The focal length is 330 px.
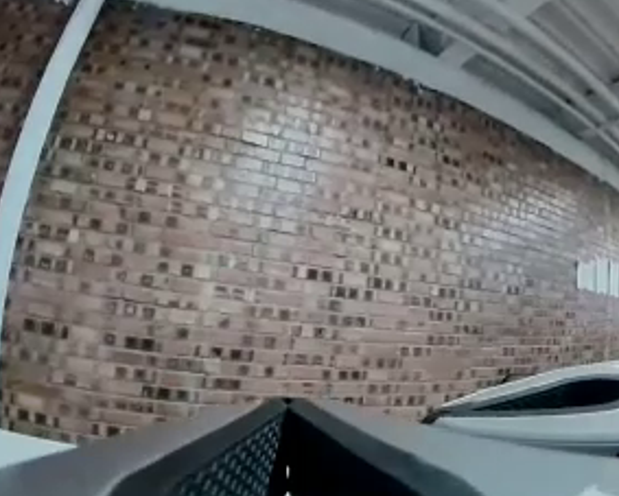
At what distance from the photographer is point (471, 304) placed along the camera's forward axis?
5.560 ft

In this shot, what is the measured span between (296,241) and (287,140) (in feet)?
1.48

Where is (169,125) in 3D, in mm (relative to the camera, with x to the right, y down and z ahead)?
(-573, -507, 1244)

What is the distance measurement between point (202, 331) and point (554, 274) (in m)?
2.25

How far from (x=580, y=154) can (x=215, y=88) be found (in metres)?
2.88

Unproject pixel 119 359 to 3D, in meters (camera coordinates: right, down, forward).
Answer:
(-0.709, 0.424, 1.095)

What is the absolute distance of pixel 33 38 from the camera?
1045mm

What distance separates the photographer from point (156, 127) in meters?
1.23

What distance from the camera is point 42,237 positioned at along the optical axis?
103.2 centimetres

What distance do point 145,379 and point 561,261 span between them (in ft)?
8.55

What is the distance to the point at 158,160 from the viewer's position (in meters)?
1.22

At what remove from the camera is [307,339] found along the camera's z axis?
1.36m

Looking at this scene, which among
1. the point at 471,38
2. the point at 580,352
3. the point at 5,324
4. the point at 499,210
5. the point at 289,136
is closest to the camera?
the point at 5,324

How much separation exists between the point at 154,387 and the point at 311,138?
124.3 cm

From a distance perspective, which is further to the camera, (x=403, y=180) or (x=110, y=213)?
(x=403, y=180)

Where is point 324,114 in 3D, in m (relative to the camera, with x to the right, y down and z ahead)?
(0.077, -0.631, 1.498)

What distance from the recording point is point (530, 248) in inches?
75.87

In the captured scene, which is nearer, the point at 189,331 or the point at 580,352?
the point at 189,331

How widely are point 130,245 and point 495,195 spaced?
1954mm

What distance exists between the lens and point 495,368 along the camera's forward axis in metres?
1.73

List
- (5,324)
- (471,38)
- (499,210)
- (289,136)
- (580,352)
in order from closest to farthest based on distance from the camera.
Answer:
(5,324) < (289,136) < (471,38) < (499,210) < (580,352)

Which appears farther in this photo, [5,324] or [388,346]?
[388,346]

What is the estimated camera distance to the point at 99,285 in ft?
3.60
